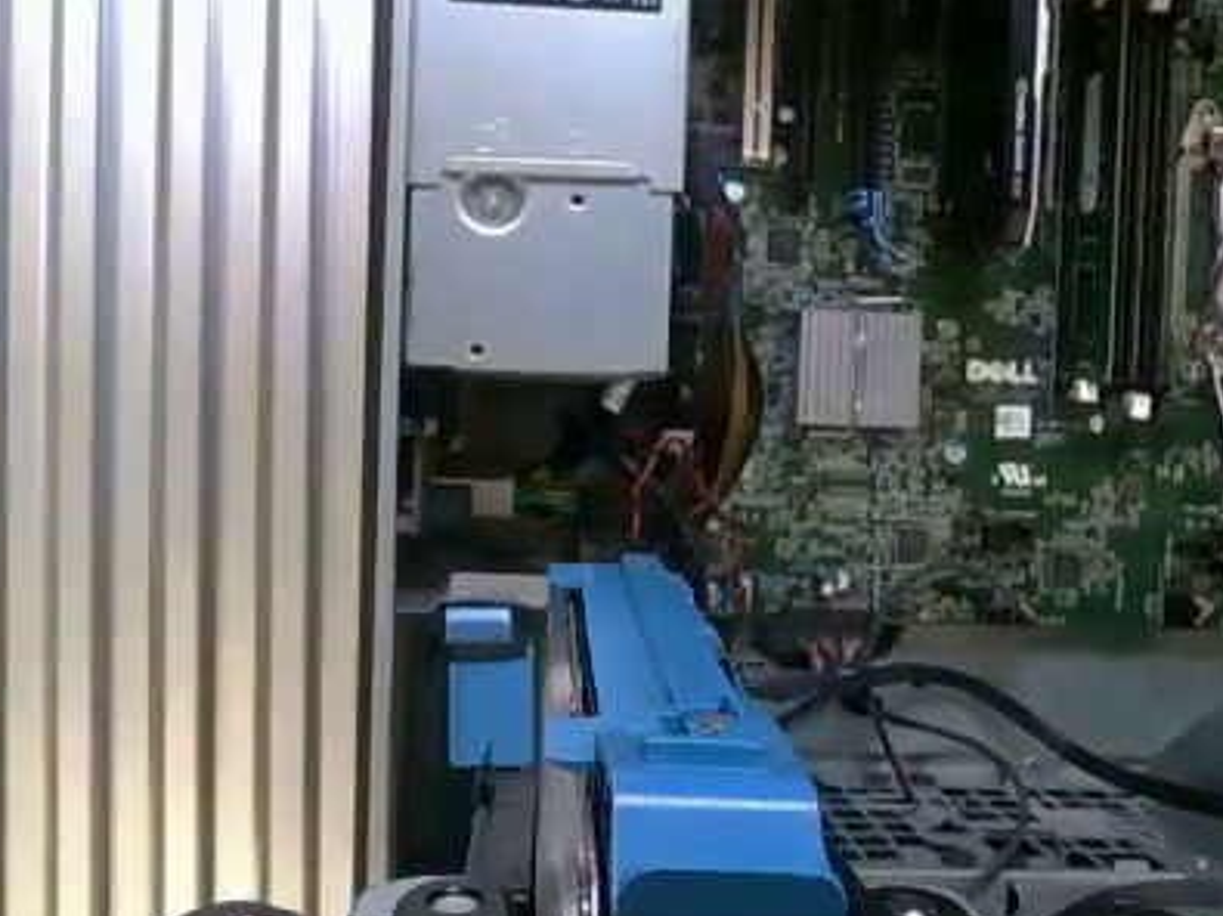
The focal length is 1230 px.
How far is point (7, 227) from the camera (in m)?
0.46
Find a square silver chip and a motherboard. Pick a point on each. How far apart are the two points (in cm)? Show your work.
Square silver chip: at (859, 348), depth ≈ 44.2 cm
Motherboard: at (1175, 379), depth ≈ 45.2 cm
Offset in the image plane ≈ 12.1 cm
Depth offset = 45.2 − 44.2 = 1.0 cm
Total distance = √(offset in the image plane² + depth offset²) = √(12.1² + 1.0²) = 12.1 cm
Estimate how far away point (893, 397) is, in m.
0.44
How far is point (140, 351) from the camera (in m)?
0.46
